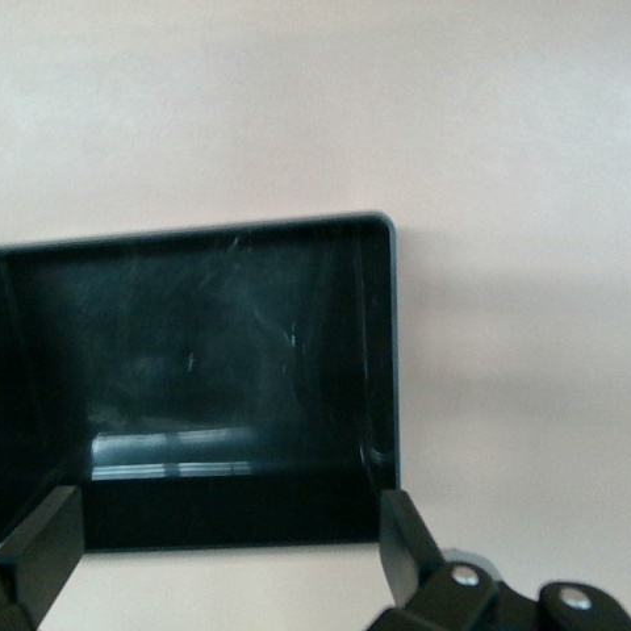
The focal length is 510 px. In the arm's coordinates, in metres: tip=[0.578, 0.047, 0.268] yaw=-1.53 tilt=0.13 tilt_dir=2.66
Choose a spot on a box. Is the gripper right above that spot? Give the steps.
Box: at (239, 514)
Where the gripper would land: (273, 321)
Error right in the image ≈ -0.026 m
Error up in the image ≈ -0.148 m
Image right, in the arm's axes = (cos(yaw), sin(yaw)) = (cos(-1.53), sin(-1.53)) = (0.041, -0.999)
Image up, in the arm's axes = (-sin(yaw), cos(yaw)) = (0.999, 0.041)
Move = error right · image right + error up · image up = -0.026 · (0.041, -0.999) + (-0.148) · (0.999, 0.041) = (-0.149, 0.020) m
Target = tip + move = (0.578, 0.047) + (-0.149, 0.020) = (0.429, 0.067) m
Distance to move = √((-0.149)² + 0.020²) = 0.150 m
Lined up (within 0.02 m)? 0.150 ≥ 0.02, so no
